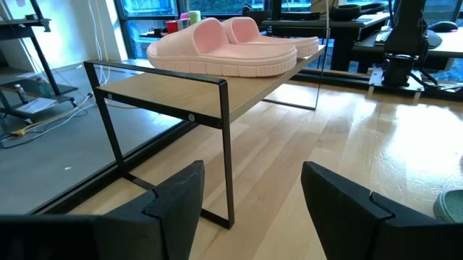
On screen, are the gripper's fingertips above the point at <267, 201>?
yes

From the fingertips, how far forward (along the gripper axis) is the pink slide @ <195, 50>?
about 224 mm

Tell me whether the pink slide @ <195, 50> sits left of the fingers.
yes

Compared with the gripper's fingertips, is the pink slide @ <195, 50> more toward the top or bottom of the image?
top

